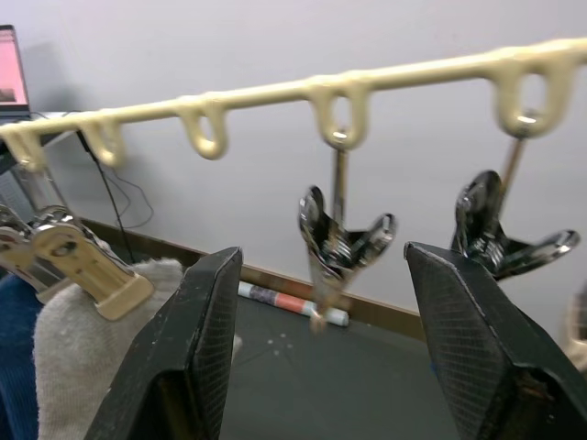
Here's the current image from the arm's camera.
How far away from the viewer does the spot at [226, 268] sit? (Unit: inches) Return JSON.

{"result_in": 3.4}

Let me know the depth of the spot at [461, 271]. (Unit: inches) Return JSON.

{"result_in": 3.1}

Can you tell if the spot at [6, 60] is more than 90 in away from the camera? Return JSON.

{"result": false}

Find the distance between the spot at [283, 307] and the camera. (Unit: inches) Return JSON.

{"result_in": 43.2}

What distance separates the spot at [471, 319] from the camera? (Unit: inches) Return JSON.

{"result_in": 2.7}

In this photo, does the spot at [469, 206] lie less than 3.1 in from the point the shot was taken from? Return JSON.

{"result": false}

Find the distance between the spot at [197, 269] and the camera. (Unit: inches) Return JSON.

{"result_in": 3.3}

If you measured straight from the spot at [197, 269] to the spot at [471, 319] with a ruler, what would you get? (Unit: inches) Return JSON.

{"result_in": 2.4}

